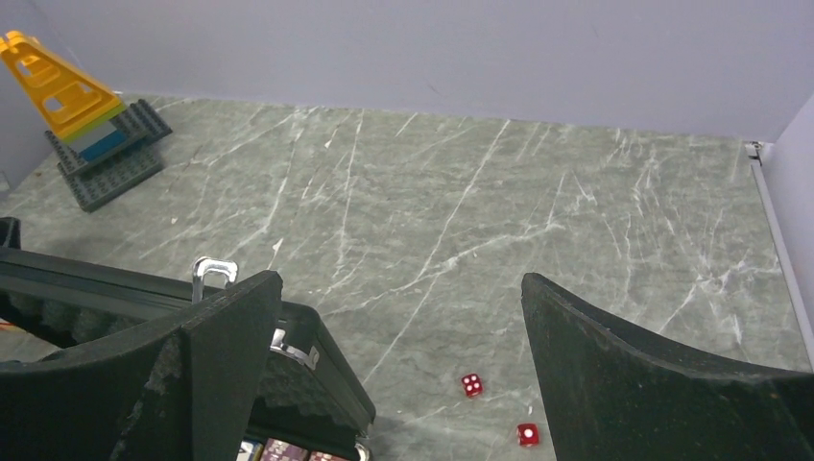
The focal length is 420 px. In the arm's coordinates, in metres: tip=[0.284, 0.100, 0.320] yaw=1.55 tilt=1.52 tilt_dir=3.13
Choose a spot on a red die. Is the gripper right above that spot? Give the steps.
Red die: pixel (473, 386)
Going straight down, the gripper lands at: (448, 443)
Gap right in the image ≈ 0.028 m
Gap up in the image ≈ 0.051 m
Image right, in the arm's axes = (cos(yaw), sin(yaw)) = (cos(1.55), sin(1.55)) = (0.021, 1.000)
Image up, in the arm's axes = (-sin(yaw), cos(yaw)) = (-1.000, 0.021)
Move = gap right × image right + gap up × image up = 0.028 × (0.021, 1.000) + 0.051 × (-1.000, 0.021) = (-0.050, 0.029) m
New position = tip + move = (0.284, 0.100) + (-0.050, 0.029) = (0.234, 0.129) m
Length of the move = √((-0.050)² + 0.029²) = 0.058 m
Lined up (within 0.02 m)? 0.058 ≥ 0.02, so no
